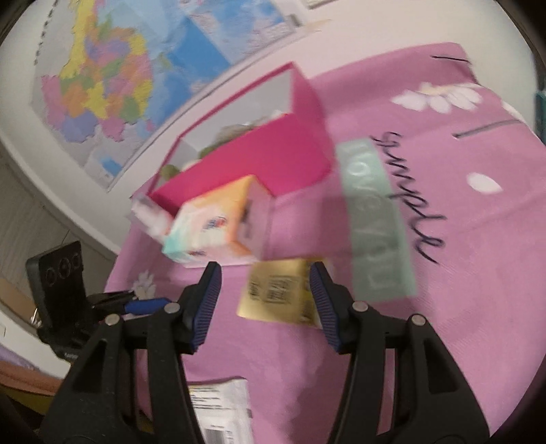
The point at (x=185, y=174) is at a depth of 10 inches.
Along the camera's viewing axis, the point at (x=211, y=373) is 6 inches out.
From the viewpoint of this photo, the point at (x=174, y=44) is 11 inches away.
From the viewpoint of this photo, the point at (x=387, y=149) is 8 inches away.
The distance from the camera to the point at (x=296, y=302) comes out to 5 inches.
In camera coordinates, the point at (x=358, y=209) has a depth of 7 inches.
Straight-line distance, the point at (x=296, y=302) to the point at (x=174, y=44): 18 inches.
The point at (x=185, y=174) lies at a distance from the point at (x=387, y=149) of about 10 inches.
